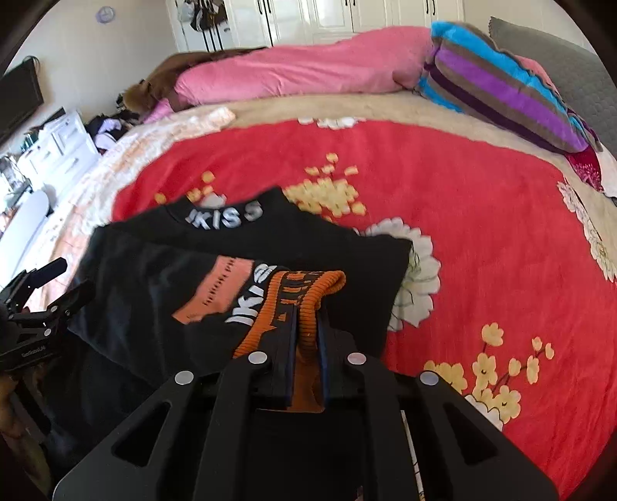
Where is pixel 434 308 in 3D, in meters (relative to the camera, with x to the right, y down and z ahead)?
(0.103, 0.044, 0.166)

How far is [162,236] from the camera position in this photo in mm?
237

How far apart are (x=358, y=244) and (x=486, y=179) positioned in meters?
0.23

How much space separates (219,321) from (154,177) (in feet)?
1.03

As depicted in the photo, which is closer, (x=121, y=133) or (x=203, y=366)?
(x=203, y=366)

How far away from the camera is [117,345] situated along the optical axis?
0.15 metres

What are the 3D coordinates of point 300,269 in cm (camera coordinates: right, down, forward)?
(-0.5, 1.3, 19.0)

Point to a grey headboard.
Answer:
(570, 61)

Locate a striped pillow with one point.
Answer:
[497, 81]

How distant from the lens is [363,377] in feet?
0.22

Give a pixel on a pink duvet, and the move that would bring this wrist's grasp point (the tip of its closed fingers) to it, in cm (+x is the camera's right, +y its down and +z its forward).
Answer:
(301, 69), offset (-1.6, -55.9, 39.1)

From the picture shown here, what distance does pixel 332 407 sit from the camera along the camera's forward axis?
0.06 m

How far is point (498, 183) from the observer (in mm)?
243

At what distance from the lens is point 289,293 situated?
128mm

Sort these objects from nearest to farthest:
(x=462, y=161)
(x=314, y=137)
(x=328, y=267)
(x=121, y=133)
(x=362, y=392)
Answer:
1. (x=362, y=392)
2. (x=328, y=267)
3. (x=462, y=161)
4. (x=314, y=137)
5. (x=121, y=133)

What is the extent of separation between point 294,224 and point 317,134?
0.697 ft

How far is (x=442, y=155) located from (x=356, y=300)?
269mm

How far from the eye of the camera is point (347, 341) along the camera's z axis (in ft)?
0.29

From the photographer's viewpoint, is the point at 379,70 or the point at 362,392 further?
the point at 379,70

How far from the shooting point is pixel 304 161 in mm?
309
